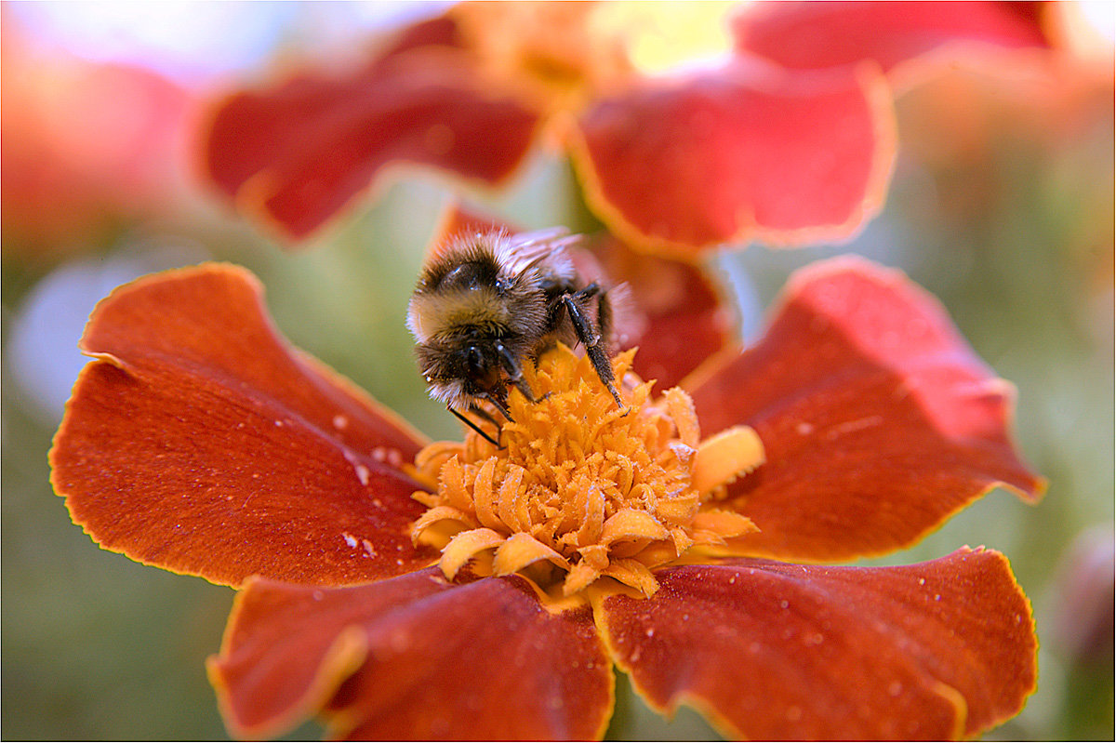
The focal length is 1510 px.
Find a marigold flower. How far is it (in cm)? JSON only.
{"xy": [565, 526], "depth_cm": 7.2}
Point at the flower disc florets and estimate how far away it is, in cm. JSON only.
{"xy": [582, 484], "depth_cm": 7.3}
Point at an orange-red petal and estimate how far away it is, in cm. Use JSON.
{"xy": [832, 648], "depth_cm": 6.5}
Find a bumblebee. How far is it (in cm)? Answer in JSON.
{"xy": [503, 317], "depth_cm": 7.4}
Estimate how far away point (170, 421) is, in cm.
7.3
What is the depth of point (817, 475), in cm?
8.2
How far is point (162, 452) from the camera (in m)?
0.072
